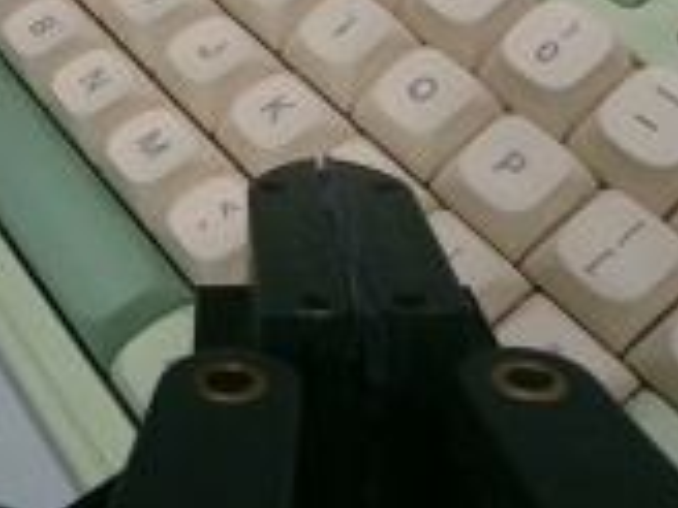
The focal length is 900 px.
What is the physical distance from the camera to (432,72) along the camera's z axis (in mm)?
144

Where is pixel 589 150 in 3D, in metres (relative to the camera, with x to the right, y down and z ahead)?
(0.036, -0.015, 0.135)

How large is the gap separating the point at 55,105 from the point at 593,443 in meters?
0.12

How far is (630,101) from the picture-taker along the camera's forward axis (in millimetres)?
134

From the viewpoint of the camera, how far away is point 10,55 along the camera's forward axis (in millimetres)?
160

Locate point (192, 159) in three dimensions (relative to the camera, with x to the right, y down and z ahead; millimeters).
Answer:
(-24, -15, 143)

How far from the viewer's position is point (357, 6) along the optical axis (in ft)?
0.50

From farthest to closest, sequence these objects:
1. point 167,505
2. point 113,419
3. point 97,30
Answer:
1. point 97,30
2. point 113,419
3. point 167,505

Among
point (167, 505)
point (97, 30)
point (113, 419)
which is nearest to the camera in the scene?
point (167, 505)

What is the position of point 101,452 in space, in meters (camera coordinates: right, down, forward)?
(-0.034, 0.028, 0.128)

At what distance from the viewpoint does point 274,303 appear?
0.07 m

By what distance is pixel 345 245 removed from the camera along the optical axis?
0.08 m

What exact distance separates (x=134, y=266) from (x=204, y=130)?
0.03 metres

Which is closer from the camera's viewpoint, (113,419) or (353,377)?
(353,377)

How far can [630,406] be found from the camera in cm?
12.0

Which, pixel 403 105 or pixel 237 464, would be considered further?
pixel 403 105

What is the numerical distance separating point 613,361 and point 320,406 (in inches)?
2.43

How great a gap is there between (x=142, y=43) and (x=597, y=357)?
0.304ft

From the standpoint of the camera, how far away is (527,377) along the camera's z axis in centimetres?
6.9

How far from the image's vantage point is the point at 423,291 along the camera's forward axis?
73 millimetres

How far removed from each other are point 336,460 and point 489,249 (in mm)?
62

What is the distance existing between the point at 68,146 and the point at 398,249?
0.299 ft

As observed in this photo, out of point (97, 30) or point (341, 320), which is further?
point (97, 30)
